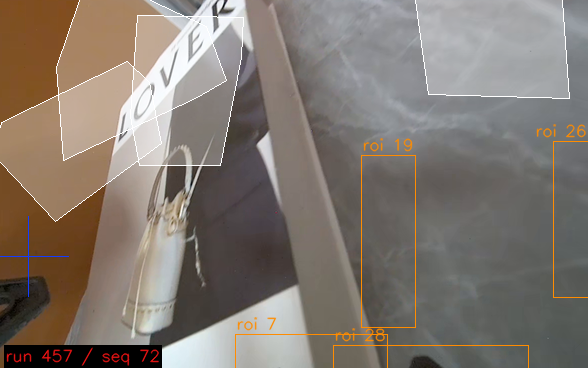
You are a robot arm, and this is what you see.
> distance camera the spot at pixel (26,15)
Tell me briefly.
Close to 31.2 cm.
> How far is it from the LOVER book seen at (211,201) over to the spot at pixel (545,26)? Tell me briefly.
It comes to 14.4 cm.
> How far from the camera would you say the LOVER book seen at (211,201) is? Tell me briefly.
That's 15.3 cm.
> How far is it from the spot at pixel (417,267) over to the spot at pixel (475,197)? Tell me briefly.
They're about 3.0 cm apart.
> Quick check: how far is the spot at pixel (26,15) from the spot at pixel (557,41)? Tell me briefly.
roughly 42.7 cm
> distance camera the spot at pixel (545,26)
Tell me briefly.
The spot at pixel (545,26) sits about 14.1 cm away.
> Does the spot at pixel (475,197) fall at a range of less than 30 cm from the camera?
Yes
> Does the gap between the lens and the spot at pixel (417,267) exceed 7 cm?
Yes
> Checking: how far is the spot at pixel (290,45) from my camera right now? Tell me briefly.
Somewhere near 23.9 cm.
